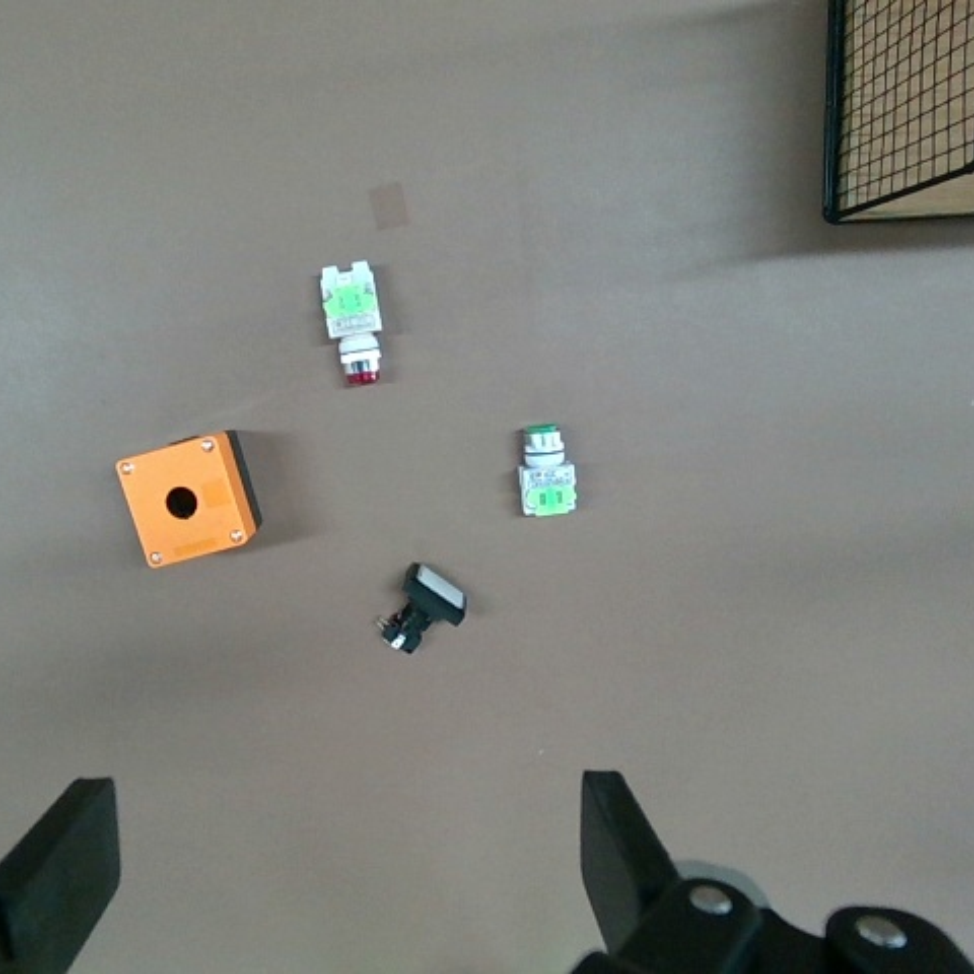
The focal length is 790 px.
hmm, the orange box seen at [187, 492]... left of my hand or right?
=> That's left.
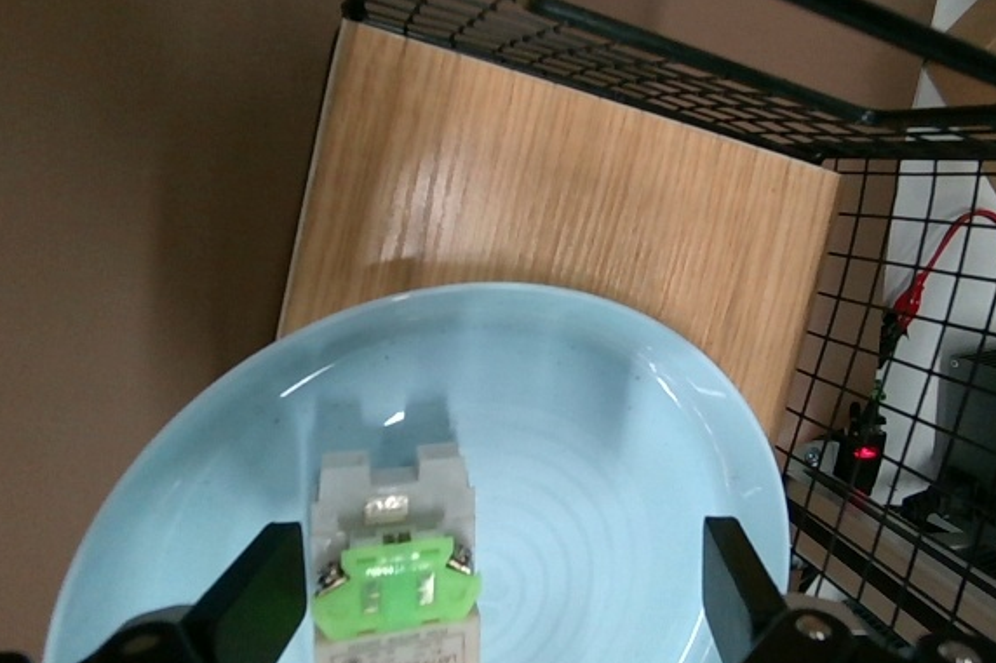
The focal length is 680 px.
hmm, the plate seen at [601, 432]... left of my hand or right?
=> That's right.
